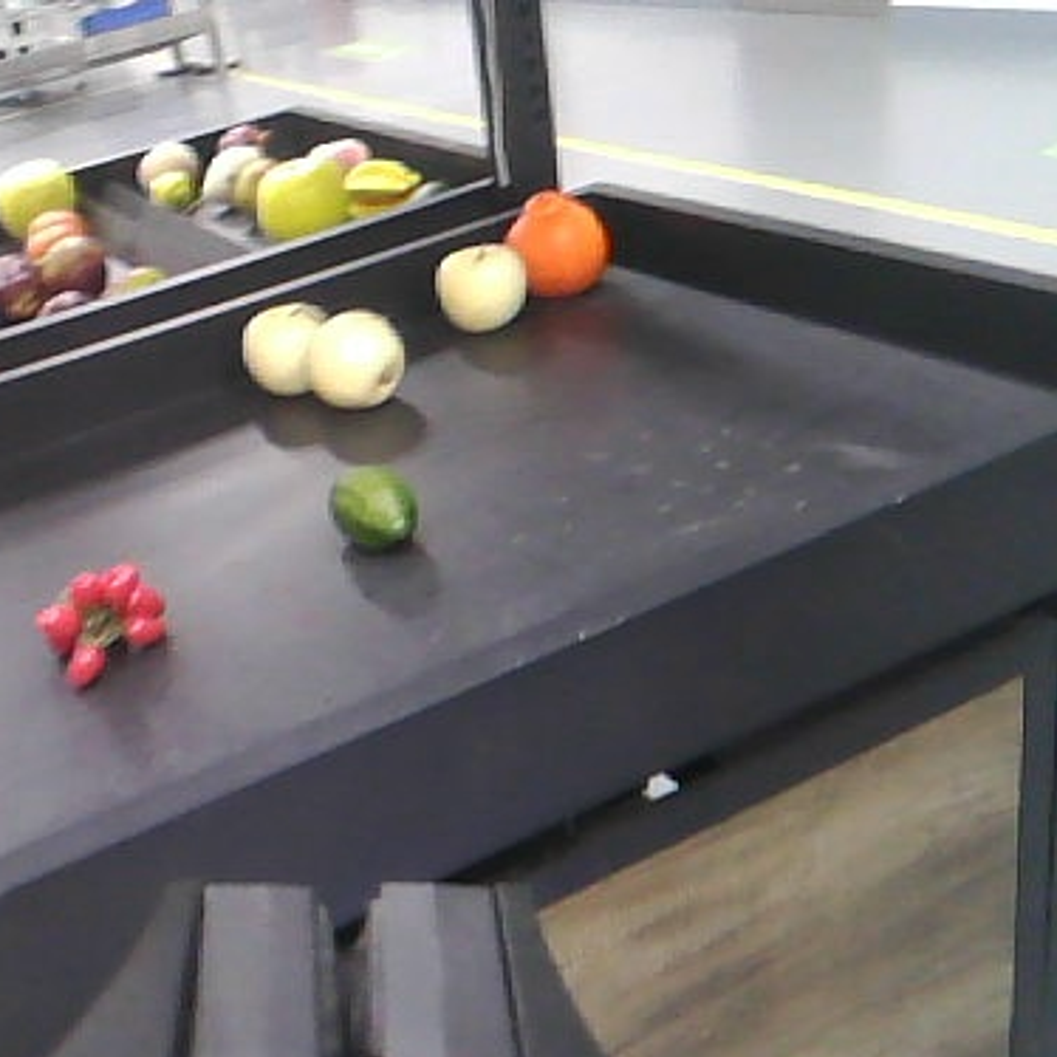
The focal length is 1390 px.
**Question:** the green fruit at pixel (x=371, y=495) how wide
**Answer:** Approximately 6.1 centimeters.

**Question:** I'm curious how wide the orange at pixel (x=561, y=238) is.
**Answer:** Approximately 7.9 centimeters.

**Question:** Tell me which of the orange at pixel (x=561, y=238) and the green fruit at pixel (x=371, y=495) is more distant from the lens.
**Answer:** The orange.

